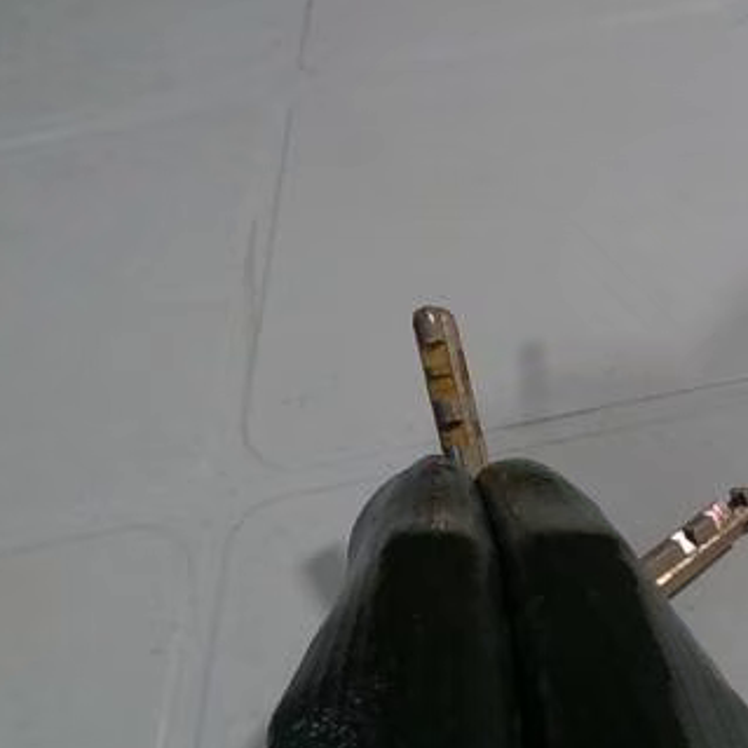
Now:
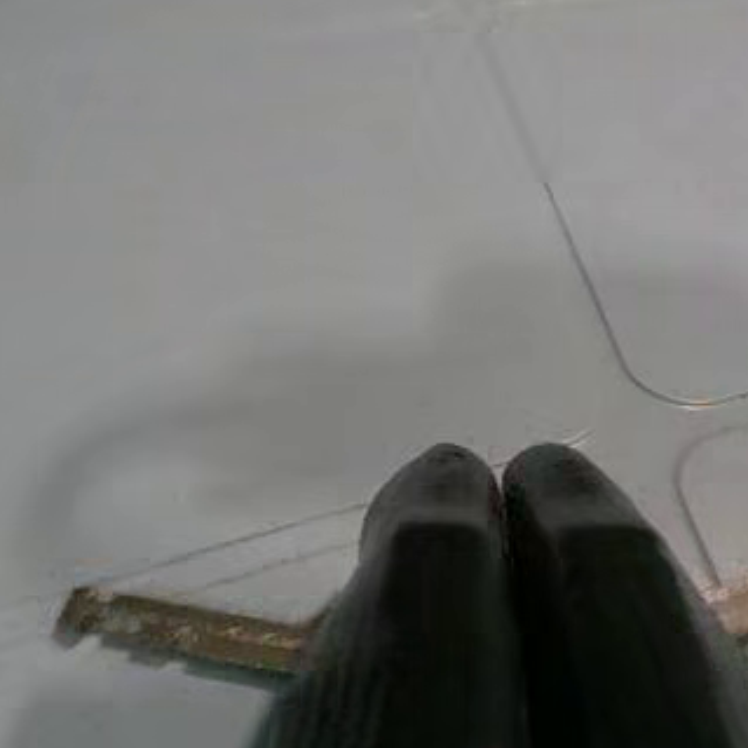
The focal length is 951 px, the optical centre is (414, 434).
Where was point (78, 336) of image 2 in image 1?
[430, 267]
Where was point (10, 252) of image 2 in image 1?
[377, 204]
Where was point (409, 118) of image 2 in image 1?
[701, 95]
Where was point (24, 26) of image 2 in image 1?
[381, 31]
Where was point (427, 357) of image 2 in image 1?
[711, 289]
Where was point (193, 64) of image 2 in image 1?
[516, 55]
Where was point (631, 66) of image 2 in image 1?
out of view
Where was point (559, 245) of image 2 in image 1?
out of view
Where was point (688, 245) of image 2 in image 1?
out of view
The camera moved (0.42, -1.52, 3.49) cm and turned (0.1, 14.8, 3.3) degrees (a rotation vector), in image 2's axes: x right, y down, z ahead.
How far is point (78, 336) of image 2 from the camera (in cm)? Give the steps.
In image 1: (430, 267)
Lens distortion: small
Corrected for the turn = (430, 267) rotated by (-0.1, -14.8, -3.3) degrees = (170, 270)
Parallax in x = 170 − 78 = 92 px
Pixels from centre = 170 − 414 = -244 px
Depth = (focal length × move right − pixels from centre × move ahead) ÷ parallax = (951 × 0.42 − (-244) × 3.49) ÷ 92 = (399.42 − (-851.56)) ÷ 92 = 1250.98 ÷ 92 = 13.6 cm
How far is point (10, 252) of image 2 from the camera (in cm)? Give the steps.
In image 1: (377, 204)
Lens distortion: small
Corrected for the turn = (377, 204) rotated by (-0.1, -14.8, -3.3) degrees = (109, 205)
Parallax in x = 109 − 10 = 99 px
Pixels from centre = 109 − 414 = -305 px
Depth = (focal length × move right − pixels from centre × move ahead) ÷ parallax = (951 × 0.42 − (-305) × 3.49) ÷ 99 = (399.42 − (-1064.45)) ÷ 99 = 1463.87 ÷ 99 = 14.8 cm
